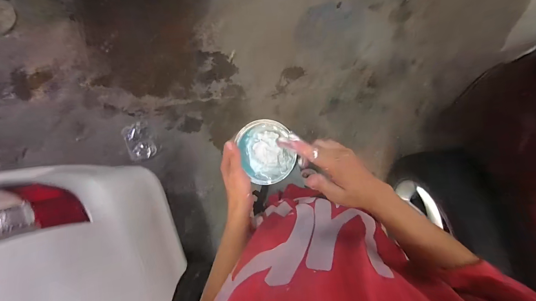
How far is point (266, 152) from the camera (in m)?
0.420
